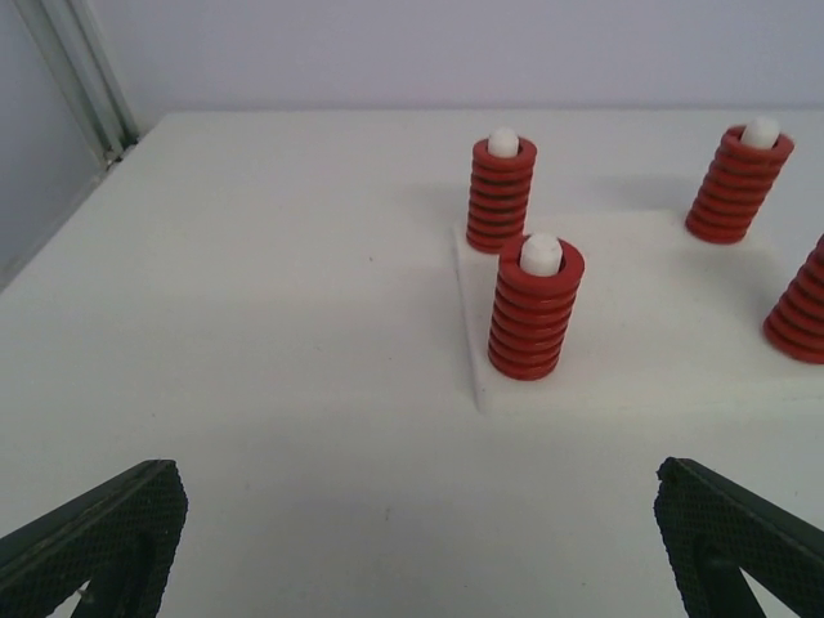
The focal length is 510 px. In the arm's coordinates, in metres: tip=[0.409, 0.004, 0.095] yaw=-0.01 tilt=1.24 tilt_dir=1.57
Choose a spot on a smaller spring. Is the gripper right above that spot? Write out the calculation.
Smaller spring: at (502, 180)
Going straight down, the gripper lands: below the picture
Gap right in the picture ≈ 0.040 m
Gap up in the picture ≈ 0.161 m
Picture right, in the arm's axes = (cos(yaw), sin(yaw)) = (cos(-0.01), sin(-0.01)) = (1.000, -0.010)
Picture up, in the arm's axes = (-sin(yaw), cos(yaw)) = (0.010, 1.000)
Move = gap right × picture right + gap up × picture up = 0.040 × (1.000, -0.010) + 0.161 × (0.010, 1.000) = (0.042, 0.161) m
Target = tip + move = (0.409, 0.004) + (0.042, 0.161) = (0.451, 0.165) m
Distance to move = √(0.042² + 0.161²) = 0.166 m
Lined up (within 0.02 m)? 0.166 ≥ 0.02, so no
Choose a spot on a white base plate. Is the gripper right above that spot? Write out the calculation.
White base plate: at (664, 335)
Going straight down, the gripper lands: below the picture
Gap right in the picture ≈ 0.109 m
Gap up in the picture ≈ 0.106 m
Picture right, in the arm's axes = (cos(yaw), sin(yaw)) = (cos(-0.01), sin(-0.01)) = (1.000, -0.010)
Picture up, in the arm's axes = (-sin(yaw), cos(yaw)) = (0.010, 1.000)
Move = gap right × picture right + gap up × picture up = 0.109 × (1.000, -0.010) + 0.106 × (0.010, 1.000) = (0.110, 0.105) m
Target = tip + move = (0.409, 0.004) + (0.110, 0.105) = (0.519, 0.109) m
Distance to move = √(0.110² + 0.105²) = 0.152 m
Lined up (within 0.02 m)? 0.152 ≥ 0.02, so no
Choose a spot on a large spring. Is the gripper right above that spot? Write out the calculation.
Large spring: at (533, 305)
Going straight down, the gripper lands: below the picture
Gap right in the picture ≈ 0.041 m
Gap up in the picture ≈ 0.082 m
Picture right, in the arm's axes = (cos(yaw), sin(yaw)) = (cos(-0.01), sin(-0.01)) = (1.000, -0.010)
Picture up, in the arm's axes = (-sin(yaw), cos(yaw)) = (0.010, 1.000)
Move = gap right × picture right + gap up × picture up = 0.041 × (1.000, -0.010) + 0.082 × (0.010, 1.000) = (0.042, 0.082) m
Target = tip + move = (0.409, 0.004) + (0.042, 0.082) = (0.451, 0.086) m
Distance to move = √(0.042² + 0.082²) = 0.092 m
Lined up (within 0.02 m)? 0.092 ≥ 0.02, so no
